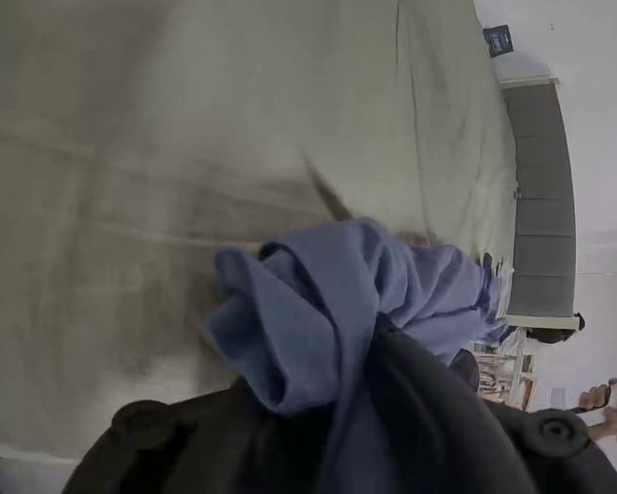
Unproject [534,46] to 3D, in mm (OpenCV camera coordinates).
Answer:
(998, -874, 725)

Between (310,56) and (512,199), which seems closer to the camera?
(310,56)

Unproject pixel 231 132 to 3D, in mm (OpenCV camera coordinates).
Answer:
(-31, -43, 101)

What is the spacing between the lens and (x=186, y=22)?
0.08 metres

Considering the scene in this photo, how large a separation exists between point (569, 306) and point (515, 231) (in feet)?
1.27

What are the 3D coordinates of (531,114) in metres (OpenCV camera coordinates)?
(1.015, -0.581, 0.886)

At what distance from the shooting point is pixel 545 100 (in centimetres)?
84.2

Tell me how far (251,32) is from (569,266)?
1.22 meters

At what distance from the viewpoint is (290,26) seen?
10.9cm

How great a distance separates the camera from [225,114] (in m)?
0.10

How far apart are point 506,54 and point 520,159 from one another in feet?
1.74

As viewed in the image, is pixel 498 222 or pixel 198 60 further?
pixel 498 222

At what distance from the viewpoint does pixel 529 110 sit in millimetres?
893

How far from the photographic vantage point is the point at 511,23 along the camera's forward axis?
668 mm

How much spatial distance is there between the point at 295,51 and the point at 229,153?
2.56 inches

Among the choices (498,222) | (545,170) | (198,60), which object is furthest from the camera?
(545,170)

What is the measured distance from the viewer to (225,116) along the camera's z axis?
0.10m

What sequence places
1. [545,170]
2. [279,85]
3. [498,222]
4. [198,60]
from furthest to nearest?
[545,170] → [498,222] → [279,85] → [198,60]

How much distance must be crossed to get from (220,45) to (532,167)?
1.27 m

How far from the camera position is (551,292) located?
781mm

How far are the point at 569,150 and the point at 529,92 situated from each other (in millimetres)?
371

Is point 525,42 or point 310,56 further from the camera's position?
point 525,42

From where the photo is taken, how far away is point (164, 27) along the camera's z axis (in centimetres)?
7.3
